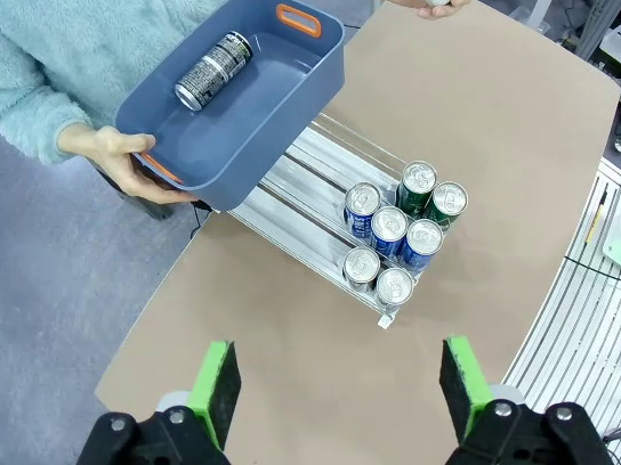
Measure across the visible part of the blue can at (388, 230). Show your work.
Actual span ≈ 4.7 cm
Endpoints: (371, 224), (403, 236)
Span in the image = √((403 - 371)² + (236 - 224)²) = 34 px
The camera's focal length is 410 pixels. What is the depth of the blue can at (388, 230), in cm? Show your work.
Distance from the camera = focal length · actual span / span in the image = 410 · 4.7 / 34 = 56.7 cm
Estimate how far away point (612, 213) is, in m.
0.847
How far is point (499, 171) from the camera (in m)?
0.738
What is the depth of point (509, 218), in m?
0.713
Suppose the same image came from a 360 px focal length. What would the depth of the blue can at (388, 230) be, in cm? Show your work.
Distance from the camera = focal length · actual span / span in the image = 360 · 4.7 / 34 = 49.8 cm
